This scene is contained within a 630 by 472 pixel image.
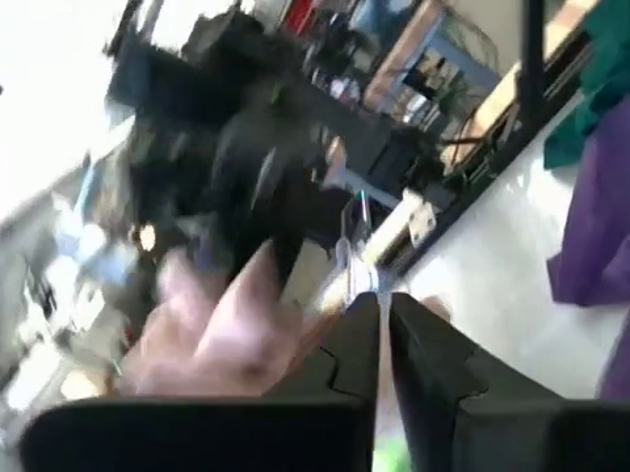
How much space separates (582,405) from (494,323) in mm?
407

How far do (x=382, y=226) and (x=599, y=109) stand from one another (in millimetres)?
428

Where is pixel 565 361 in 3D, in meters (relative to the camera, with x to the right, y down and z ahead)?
(0.193, 0.097, 0.311)

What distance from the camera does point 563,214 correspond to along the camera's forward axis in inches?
15.09

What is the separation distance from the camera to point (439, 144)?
54.6cm

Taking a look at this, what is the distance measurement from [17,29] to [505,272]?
3636 mm

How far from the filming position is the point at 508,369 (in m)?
0.065

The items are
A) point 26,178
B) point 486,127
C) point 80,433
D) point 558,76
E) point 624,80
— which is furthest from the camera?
point 26,178

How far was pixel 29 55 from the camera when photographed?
3.071m

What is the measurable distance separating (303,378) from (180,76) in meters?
0.276

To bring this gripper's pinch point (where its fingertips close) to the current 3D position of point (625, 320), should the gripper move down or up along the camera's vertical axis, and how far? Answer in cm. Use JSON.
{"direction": "down", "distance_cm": 4.0}

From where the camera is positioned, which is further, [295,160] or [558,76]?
[558,76]

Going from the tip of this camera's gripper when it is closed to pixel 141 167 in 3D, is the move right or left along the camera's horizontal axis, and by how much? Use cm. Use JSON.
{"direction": "left", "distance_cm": 12.3}

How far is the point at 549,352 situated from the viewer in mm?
329

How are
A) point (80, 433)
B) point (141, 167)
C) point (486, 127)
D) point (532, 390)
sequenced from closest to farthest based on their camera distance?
point (80, 433)
point (532, 390)
point (141, 167)
point (486, 127)

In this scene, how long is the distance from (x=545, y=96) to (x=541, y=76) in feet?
0.083

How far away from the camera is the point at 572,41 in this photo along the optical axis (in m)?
0.454

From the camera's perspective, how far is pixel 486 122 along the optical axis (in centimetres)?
56.0

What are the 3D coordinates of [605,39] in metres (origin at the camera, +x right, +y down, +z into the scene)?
(0.247, -0.167, 0.341)

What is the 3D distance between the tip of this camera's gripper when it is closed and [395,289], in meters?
0.526

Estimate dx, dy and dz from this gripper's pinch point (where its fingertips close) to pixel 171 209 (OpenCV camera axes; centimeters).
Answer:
(-10.5, -3.6, 15.7)

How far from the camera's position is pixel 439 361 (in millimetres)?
68

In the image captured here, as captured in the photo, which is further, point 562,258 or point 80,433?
point 562,258

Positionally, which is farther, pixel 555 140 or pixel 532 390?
pixel 555 140

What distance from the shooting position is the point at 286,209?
0.797 feet

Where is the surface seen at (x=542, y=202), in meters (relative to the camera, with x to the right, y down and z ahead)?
(0.234, -0.034, 0.418)

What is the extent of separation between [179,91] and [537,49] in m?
0.361
